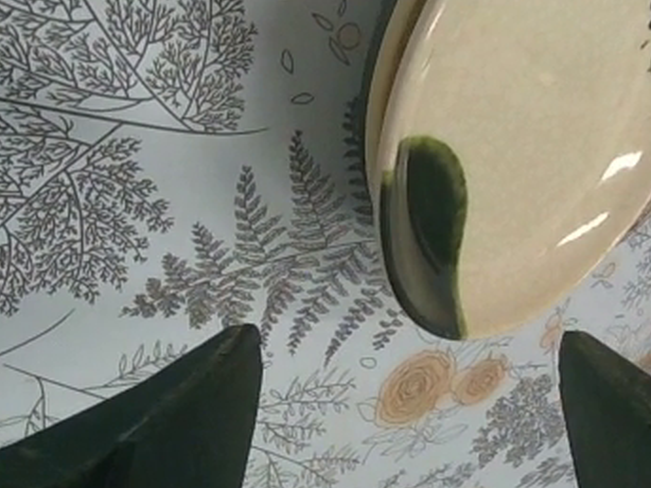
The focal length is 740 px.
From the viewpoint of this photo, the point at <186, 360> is twelve centimetres away.
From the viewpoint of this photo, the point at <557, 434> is forty centimetres away.
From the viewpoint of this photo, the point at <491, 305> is twenty-four centimetres away.
